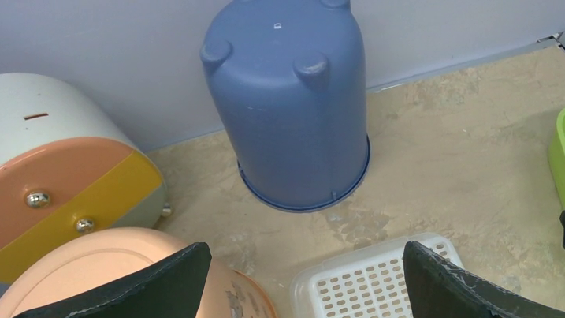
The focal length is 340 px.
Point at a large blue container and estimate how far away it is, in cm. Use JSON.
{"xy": [281, 54], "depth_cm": 37.0}
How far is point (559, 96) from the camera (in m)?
0.657
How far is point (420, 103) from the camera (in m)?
0.670
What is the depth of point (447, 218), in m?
0.559
